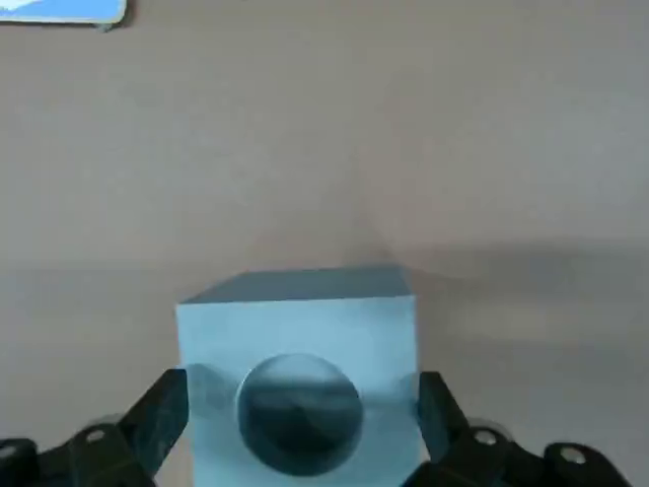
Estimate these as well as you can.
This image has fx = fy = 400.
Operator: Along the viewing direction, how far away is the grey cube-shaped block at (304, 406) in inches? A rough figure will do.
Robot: 6 in
